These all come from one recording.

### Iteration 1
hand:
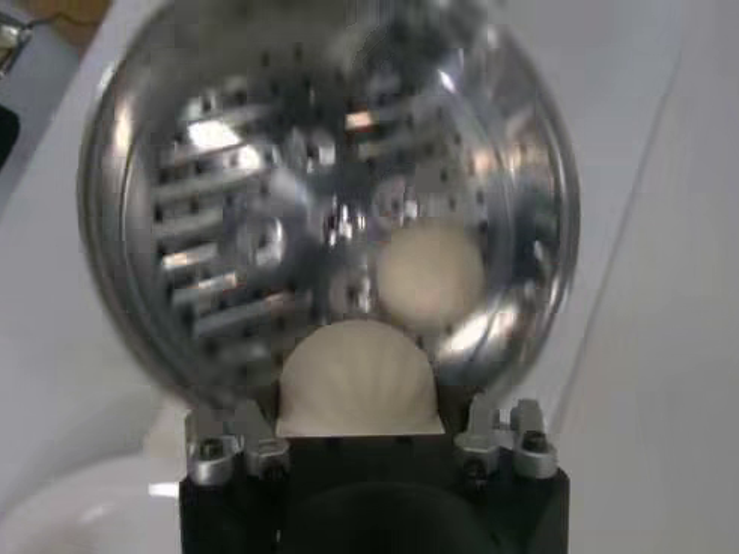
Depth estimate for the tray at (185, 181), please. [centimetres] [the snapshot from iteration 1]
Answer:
33.6

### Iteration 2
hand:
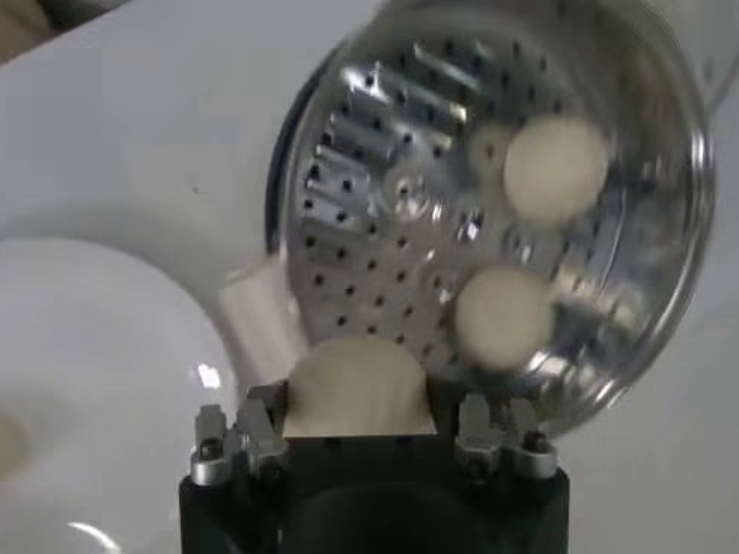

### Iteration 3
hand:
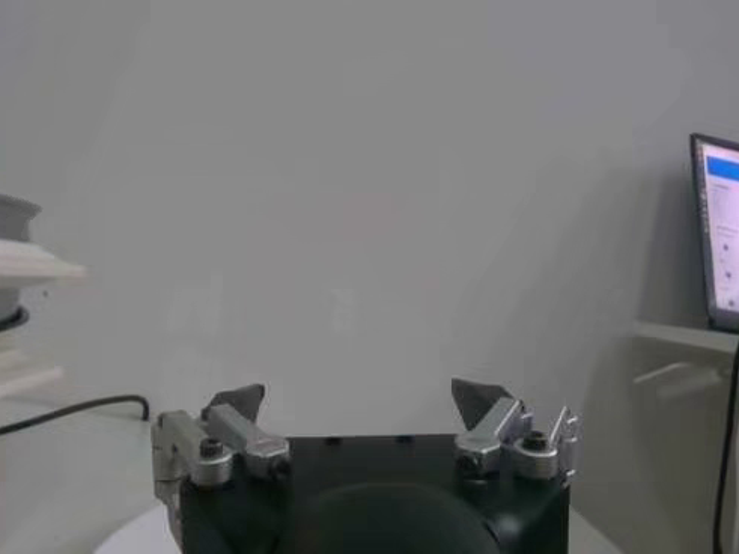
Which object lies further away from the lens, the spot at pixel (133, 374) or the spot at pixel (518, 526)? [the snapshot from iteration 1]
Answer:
spot at pixel (133, 374)
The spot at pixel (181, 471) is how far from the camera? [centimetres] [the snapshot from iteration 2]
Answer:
48.4
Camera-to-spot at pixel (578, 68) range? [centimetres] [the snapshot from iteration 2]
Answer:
36.6
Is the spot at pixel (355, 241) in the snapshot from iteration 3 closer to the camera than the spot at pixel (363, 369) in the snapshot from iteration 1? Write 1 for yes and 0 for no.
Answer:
0
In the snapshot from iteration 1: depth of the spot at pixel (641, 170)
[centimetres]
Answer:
60.5
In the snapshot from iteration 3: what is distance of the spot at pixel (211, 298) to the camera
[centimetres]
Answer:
58.7
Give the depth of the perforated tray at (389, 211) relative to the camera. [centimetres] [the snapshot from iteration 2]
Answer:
36.0
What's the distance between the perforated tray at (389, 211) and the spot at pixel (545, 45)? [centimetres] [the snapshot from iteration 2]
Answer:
16.1
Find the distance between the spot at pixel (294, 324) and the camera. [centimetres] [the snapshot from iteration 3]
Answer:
60.9
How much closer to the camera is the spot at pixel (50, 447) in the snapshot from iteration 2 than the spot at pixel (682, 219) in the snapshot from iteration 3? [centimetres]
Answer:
29.1
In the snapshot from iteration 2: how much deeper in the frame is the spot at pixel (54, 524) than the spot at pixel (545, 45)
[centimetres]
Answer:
10.1
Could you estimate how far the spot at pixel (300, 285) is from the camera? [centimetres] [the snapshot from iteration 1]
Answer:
35.0
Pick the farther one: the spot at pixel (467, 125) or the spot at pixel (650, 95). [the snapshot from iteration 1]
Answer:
spot at pixel (650, 95)
